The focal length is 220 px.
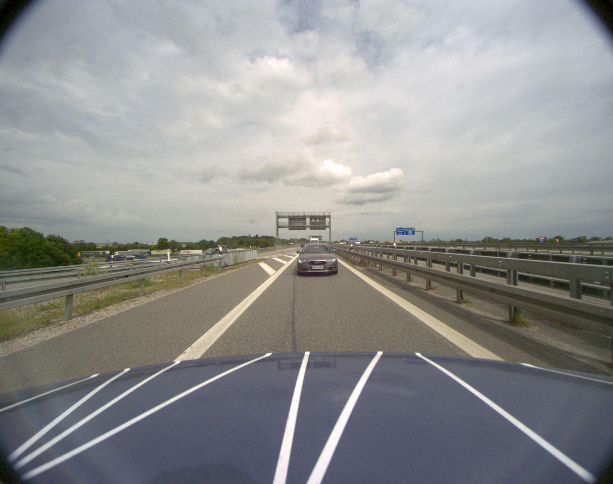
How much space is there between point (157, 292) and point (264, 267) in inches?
284

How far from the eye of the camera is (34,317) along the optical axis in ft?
18.4

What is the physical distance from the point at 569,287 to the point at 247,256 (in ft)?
54.9

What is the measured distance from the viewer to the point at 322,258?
36.2ft

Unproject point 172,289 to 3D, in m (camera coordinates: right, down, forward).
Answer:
(-5.03, 1.67, 8.03)

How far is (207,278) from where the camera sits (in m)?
10.5

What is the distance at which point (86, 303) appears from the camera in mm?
6878

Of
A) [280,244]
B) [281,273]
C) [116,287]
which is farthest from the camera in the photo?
[280,244]

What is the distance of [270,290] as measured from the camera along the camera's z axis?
24.4 ft

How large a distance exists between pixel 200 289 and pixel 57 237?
113990 mm

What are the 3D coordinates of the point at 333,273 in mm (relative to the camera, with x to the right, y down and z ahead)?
(1358, 1542, 11329)

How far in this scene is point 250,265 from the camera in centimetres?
1564

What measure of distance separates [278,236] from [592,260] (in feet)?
182

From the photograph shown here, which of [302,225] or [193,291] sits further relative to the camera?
[302,225]

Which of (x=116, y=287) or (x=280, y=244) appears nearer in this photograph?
(x=116, y=287)

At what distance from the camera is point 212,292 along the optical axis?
7.37 m

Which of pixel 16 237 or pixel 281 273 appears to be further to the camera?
pixel 16 237

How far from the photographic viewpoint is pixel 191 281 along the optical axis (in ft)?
32.8

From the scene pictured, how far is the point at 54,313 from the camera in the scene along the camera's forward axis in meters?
5.93

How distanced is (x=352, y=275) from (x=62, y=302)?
9.41 metres

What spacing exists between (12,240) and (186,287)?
103 m

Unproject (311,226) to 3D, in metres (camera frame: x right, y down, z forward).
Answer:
(1.13, -5.24, 64.44)

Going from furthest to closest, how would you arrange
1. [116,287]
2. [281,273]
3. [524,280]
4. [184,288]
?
[281,273]
[184,288]
[116,287]
[524,280]
